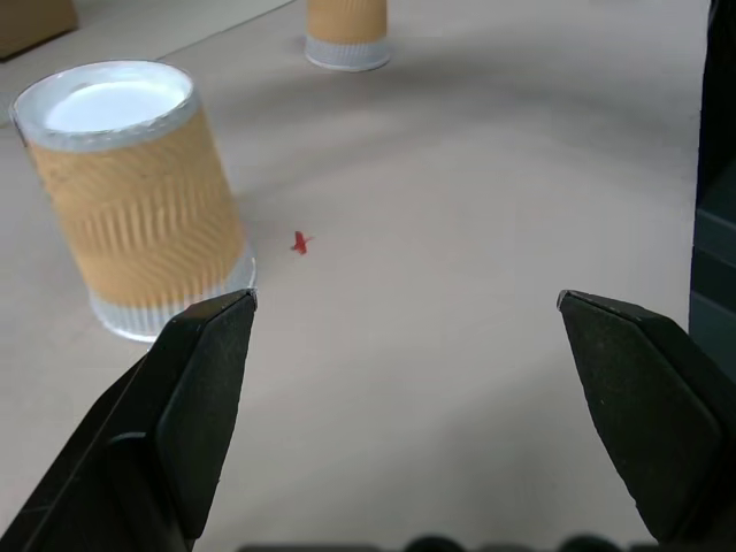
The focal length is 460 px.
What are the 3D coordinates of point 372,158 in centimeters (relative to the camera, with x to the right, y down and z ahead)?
(0.2, -7.0, 27.0)

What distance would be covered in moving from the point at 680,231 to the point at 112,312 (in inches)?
10.65

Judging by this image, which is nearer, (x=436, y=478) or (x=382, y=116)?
(x=436, y=478)

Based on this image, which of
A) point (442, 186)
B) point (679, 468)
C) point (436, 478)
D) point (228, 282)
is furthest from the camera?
point (442, 186)

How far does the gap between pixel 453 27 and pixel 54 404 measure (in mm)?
431

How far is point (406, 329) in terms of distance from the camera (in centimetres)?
18.5

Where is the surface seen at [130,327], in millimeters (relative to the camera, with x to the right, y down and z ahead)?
(-94, 20, 179)

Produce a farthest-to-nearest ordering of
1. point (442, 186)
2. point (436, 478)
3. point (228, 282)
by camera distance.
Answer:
1. point (442, 186)
2. point (228, 282)
3. point (436, 478)

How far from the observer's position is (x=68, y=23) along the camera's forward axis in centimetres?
38.7

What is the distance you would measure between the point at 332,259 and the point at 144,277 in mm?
81

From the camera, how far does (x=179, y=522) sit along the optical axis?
0.066m

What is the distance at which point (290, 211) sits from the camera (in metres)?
0.235

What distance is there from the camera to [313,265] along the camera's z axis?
0.686 feet

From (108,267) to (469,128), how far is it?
0.752 feet

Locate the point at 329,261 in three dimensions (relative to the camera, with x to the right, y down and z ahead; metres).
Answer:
(-0.018, -0.006, 0.211)

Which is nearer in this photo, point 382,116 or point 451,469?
point 451,469

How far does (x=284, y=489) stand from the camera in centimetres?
13.8

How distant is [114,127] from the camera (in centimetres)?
14.1

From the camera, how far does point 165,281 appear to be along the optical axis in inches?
6.60

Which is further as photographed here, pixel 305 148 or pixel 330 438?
pixel 305 148

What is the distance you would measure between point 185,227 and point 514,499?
0.141 metres

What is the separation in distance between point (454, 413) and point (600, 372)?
78 millimetres

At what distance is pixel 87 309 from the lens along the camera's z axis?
0.187m
